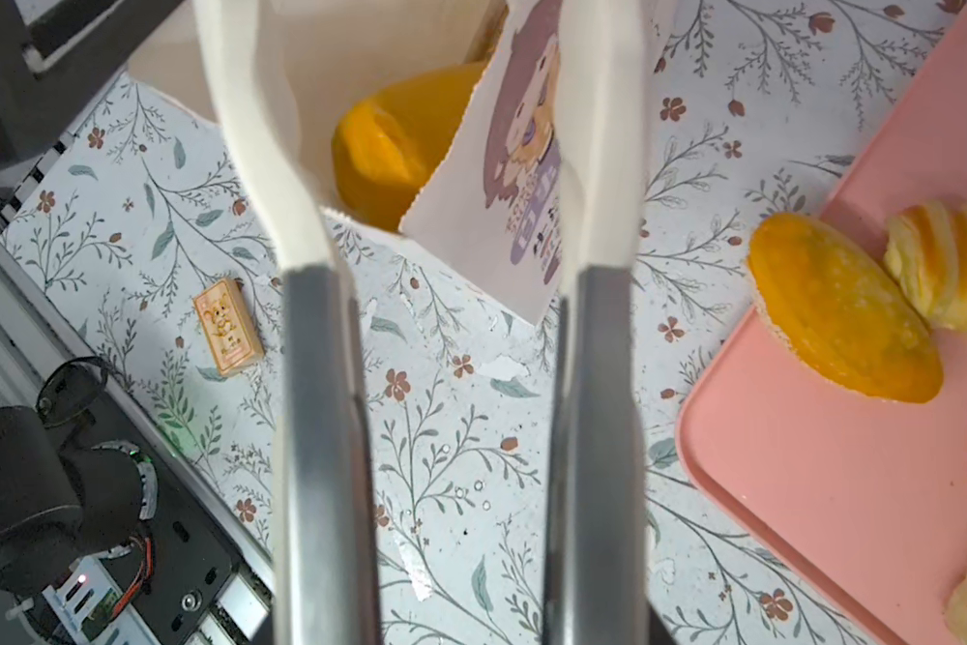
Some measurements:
**Question:** Locate a pink tray and estimate the distance from the camera (inches). It may not be in the frame, in which case answer "absent".
**Answer:** (950, 75), 15.2in

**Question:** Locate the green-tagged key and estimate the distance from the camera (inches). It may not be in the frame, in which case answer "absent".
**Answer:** absent

